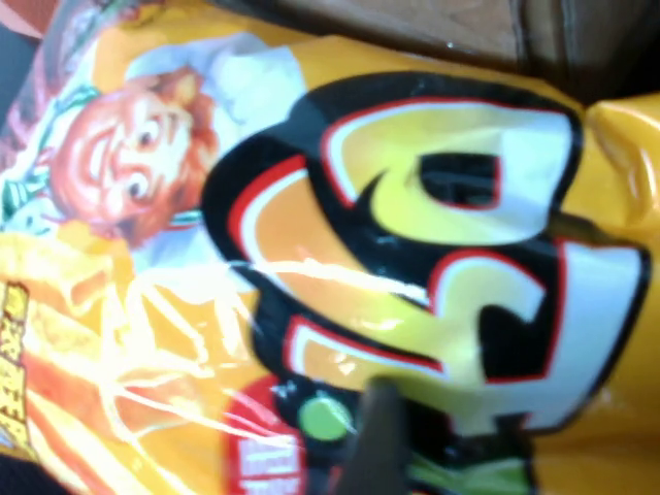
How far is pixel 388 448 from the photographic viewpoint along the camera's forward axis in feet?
0.294

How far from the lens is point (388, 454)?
88 mm

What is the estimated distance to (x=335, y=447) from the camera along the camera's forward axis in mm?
122

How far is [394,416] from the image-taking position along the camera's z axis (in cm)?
9.9
